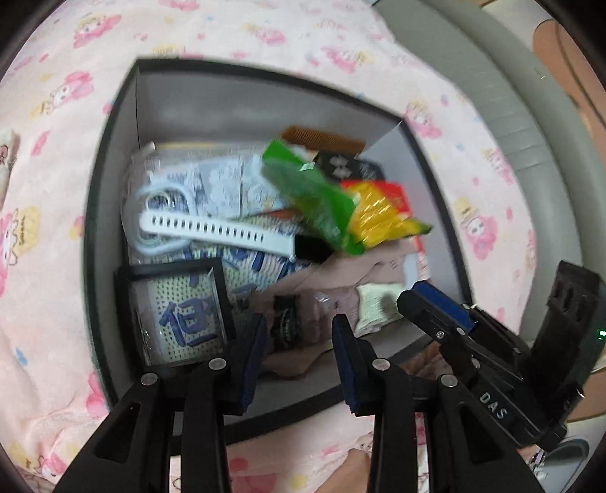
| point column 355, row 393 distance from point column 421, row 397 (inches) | 1.0 |
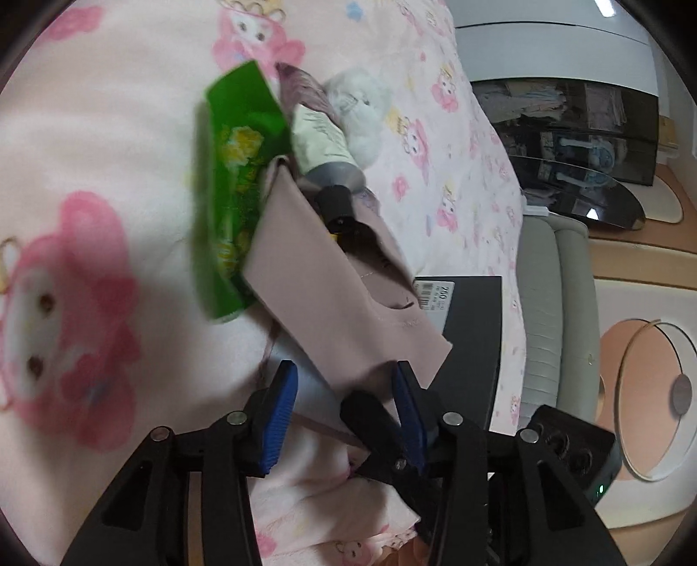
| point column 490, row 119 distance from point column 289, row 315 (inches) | 76.7 |
